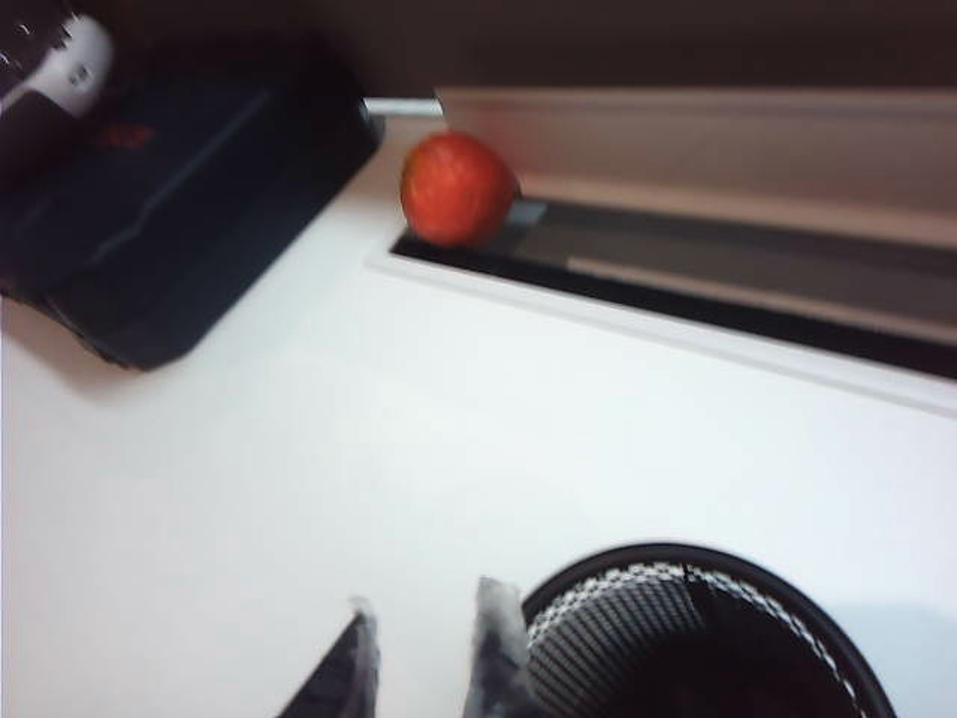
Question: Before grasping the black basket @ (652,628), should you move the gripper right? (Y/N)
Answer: Y

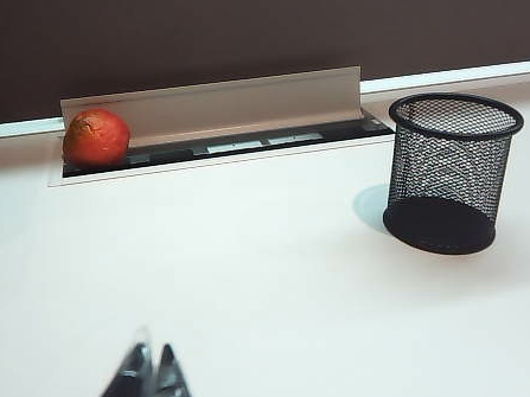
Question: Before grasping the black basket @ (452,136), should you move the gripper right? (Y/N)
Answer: Y

